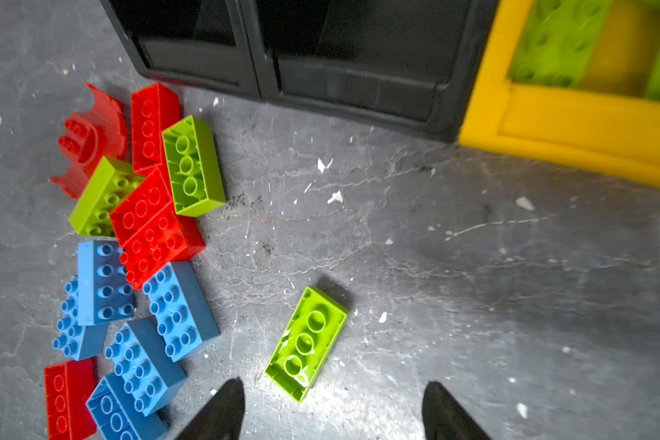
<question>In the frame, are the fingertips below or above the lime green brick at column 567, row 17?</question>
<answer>below</answer>
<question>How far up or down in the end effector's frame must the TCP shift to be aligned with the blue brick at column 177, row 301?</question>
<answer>down 1.8 inches</answer>
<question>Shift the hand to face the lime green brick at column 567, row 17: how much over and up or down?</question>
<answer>right 4.4 inches, up 4.5 inches</answer>
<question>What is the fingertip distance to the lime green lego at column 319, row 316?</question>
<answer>3.3 inches</answer>
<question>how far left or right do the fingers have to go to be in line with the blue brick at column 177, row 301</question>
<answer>left 4.5 inches</answer>
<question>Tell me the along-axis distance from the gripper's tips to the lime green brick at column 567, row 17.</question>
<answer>3.7 inches</answer>
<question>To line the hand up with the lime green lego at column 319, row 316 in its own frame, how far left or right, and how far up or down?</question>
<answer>left 0.3 inches, down 1.4 inches</answer>
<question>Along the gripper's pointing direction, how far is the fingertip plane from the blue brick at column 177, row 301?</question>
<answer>4.0 inches</answer>
